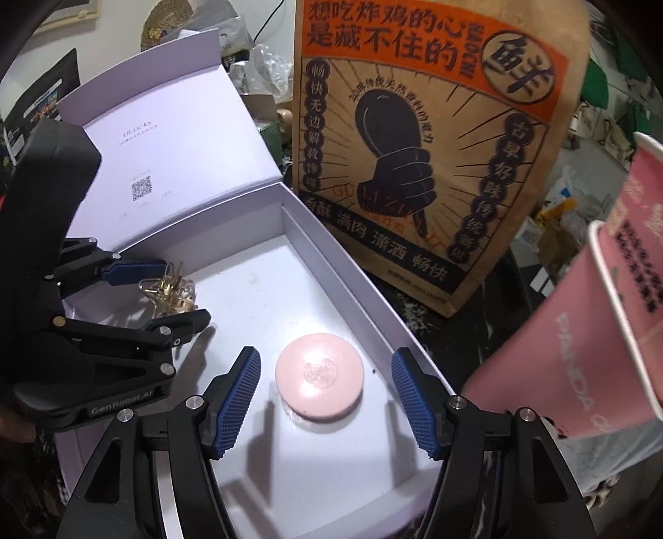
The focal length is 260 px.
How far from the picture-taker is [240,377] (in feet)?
0.300

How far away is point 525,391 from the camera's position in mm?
76

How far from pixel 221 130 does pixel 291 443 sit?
0.249 meters

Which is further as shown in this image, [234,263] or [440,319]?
[234,263]

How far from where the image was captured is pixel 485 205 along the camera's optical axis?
0.360ft

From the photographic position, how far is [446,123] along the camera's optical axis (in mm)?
96

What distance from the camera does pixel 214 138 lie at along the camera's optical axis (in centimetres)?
18.1

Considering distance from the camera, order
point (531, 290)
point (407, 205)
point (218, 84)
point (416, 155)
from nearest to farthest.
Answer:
point (416, 155)
point (407, 205)
point (218, 84)
point (531, 290)

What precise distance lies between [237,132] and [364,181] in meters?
0.128

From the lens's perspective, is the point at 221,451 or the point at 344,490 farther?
the point at 344,490

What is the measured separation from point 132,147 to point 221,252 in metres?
0.144

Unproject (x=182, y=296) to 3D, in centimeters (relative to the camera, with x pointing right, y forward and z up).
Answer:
(-10.3, 16.1, -1.0)

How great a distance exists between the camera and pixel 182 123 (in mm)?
179

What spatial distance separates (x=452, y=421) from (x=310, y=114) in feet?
0.580

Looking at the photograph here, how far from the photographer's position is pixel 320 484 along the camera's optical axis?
0.114 meters

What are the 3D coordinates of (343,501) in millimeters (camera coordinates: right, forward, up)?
(10, 107, -126)

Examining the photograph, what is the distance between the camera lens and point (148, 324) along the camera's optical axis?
0.114m
